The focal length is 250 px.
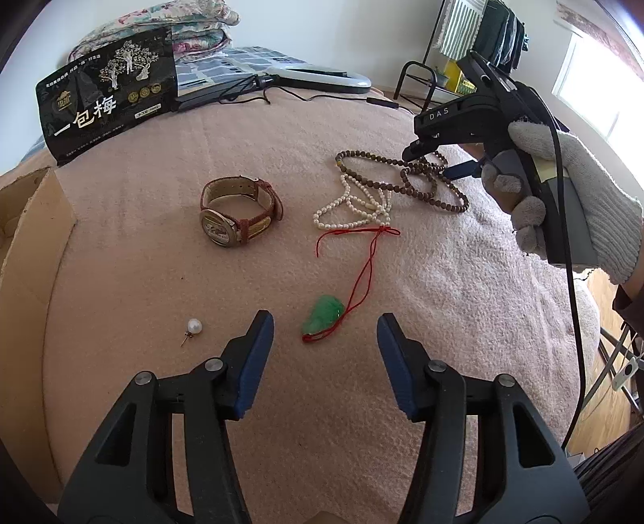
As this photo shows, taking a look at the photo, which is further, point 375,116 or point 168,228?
point 375,116

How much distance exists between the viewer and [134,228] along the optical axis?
0.503ft

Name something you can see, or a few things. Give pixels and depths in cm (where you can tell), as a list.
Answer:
- pearl stud (194, 325): 11.8 cm
- pearl necklace (354, 210)
- cardboard box (28, 250)
- leather-strap watch (238, 216)
- green jade pendant (324, 313): 14.3 cm

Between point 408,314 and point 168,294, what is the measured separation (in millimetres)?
152

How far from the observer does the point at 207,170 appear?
0.208 meters

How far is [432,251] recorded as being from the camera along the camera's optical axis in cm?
19.1

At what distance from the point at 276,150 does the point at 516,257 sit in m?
0.286

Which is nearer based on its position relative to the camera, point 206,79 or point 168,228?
point 168,228

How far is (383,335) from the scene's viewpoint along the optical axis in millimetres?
99

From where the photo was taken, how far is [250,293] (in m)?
0.143

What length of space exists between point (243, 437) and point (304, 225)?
14.5 centimetres

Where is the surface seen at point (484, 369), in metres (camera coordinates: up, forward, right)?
(-0.080, 0.132, 0.112)

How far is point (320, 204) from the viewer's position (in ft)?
0.654

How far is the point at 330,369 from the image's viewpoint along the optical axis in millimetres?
123

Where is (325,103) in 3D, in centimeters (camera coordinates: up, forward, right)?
(25.9, 37.2, 0.5)

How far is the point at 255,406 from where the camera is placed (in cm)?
10.4

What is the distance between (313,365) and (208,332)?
0.198ft

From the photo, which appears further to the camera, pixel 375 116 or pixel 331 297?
pixel 375 116
